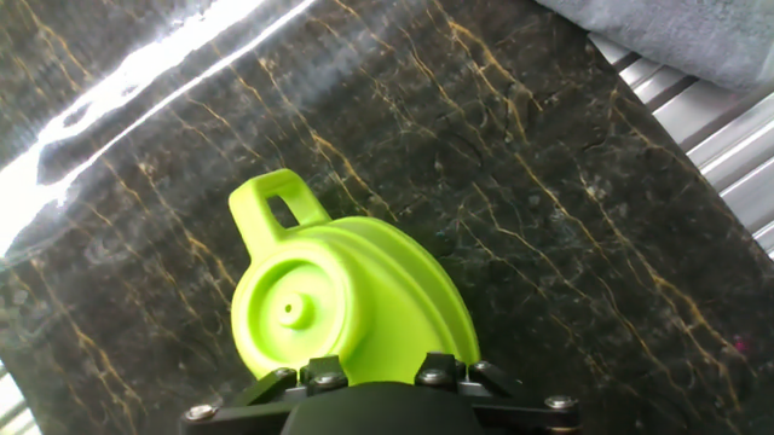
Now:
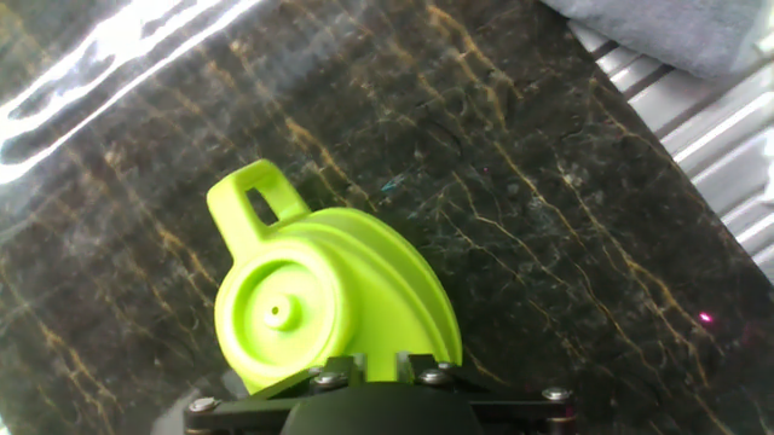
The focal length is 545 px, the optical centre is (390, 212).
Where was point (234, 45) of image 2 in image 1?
[262, 61]
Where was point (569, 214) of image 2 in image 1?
[592, 227]
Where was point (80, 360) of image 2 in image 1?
[109, 362]
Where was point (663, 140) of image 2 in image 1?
[689, 152]
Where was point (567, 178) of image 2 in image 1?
[590, 190]
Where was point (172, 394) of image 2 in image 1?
[194, 398]
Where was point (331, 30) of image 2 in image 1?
[354, 47]
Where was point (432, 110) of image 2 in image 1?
[452, 122]
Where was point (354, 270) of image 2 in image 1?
[368, 271]
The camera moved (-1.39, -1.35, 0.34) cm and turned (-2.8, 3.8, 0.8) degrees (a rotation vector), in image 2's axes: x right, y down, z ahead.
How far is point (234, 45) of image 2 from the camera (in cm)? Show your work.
Same point in image 1: (262, 61)
Lens distortion: small
With the camera's turn undone = (262, 61) rotated by (2.8, -3.8, -0.8) degrees = (219, 31)
Shift in x = 219 - 234 = -15 px
Pixels from centre = 219 - 390 = -171 px
Depth = (focal length * move right - pixels from centre * move ahead) / shift = (545 * (-1.39) - (-171) * 0.34) / (-15) = (-757.55 - (-58.14)) / (-15) = -699.41 / (-15) = 46.6 cm
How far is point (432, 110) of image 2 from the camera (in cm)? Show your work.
Same point in image 1: (452, 122)
Lens distortion: small
With the camera's turn undone = (452, 122) rotated by (2.8, -3.8, -0.8) degrees = (415, 94)
Shift in x = 415 - 432 = -17 px
Pixels from centre = 415 - 390 = 25 px
Depth = (focal length * move right - pixels from centre * move ahead) / shift = (545 * (-1.39) - 25 * 0.34) / (-17) = (-757.55 - 8.5) / (-17) = -766.05 / (-17) = 45.1 cm
